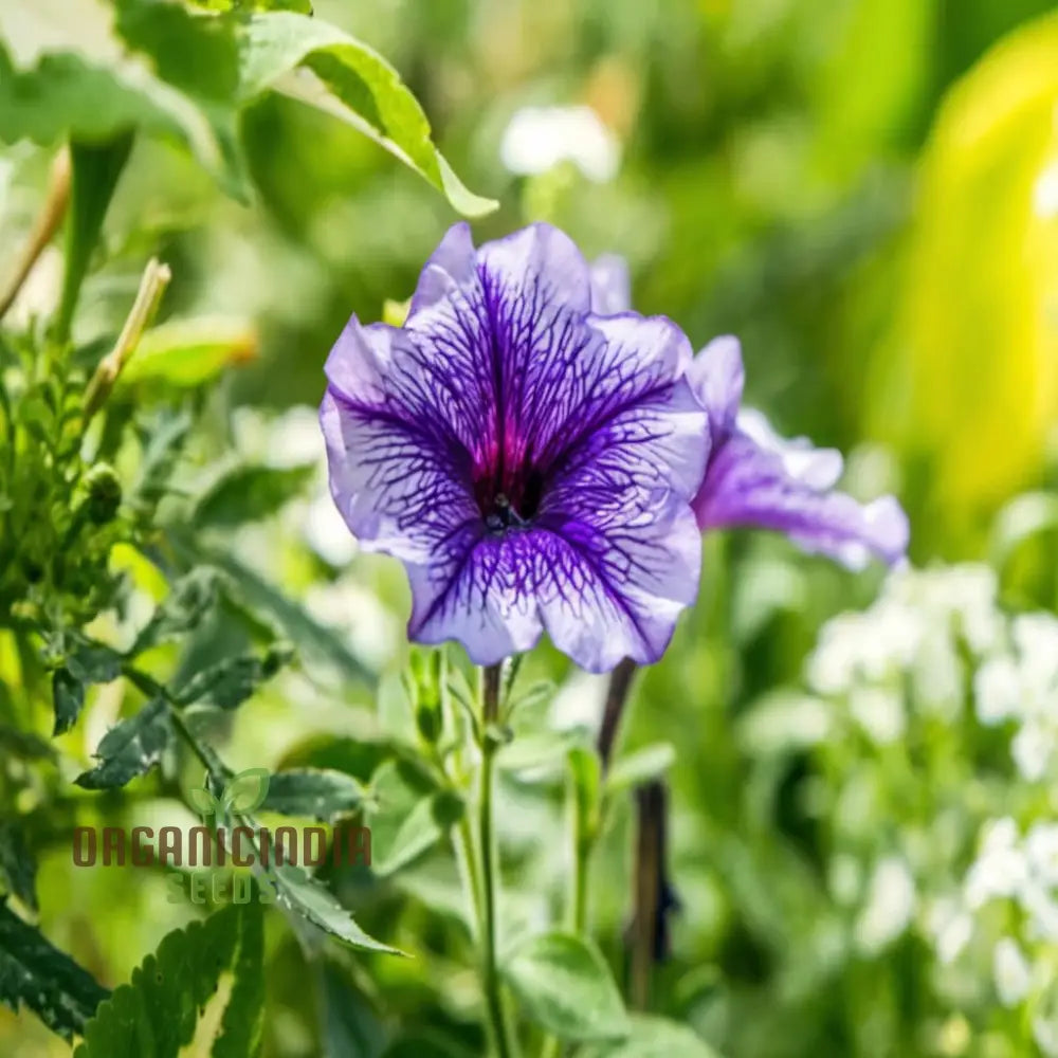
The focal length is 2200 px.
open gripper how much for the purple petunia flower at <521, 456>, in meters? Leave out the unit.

0.064

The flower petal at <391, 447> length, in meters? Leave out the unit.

0.042

